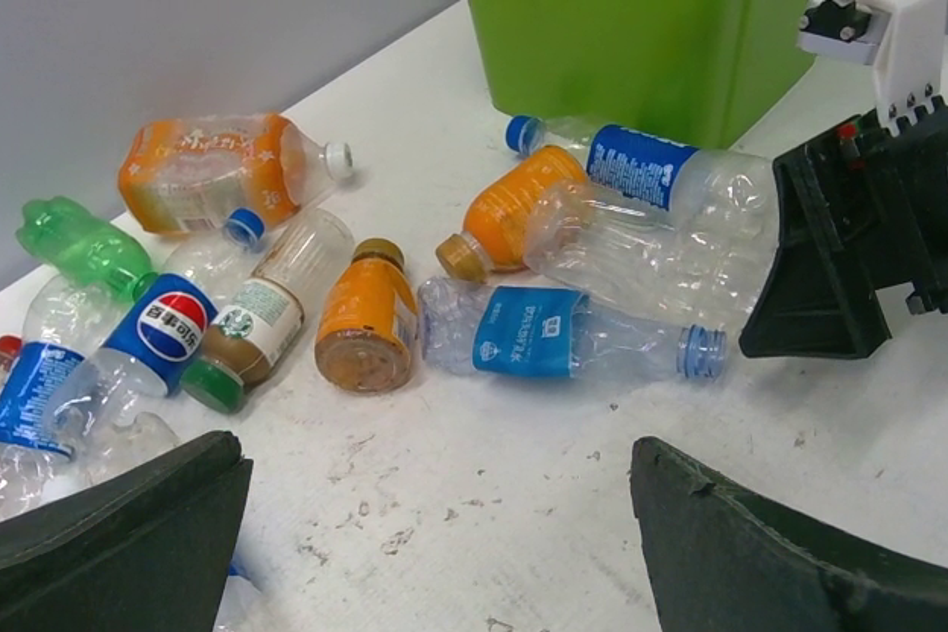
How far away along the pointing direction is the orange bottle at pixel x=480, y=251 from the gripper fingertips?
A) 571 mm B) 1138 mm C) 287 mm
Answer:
C) 287 mm
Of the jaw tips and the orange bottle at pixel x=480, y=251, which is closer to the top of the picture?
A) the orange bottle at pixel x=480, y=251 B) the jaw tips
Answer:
A) the orange bottle at pixel x=480, y=251
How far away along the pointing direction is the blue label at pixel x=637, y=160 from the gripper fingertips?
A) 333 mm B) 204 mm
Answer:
A) 333 mm
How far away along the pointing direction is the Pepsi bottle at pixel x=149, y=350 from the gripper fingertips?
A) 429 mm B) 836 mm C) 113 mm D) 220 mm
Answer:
D) 220 mm
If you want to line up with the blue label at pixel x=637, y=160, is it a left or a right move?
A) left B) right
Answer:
B) right
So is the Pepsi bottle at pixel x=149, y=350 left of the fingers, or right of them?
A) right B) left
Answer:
B) left
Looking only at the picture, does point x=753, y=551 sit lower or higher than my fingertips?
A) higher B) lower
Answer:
B) lower
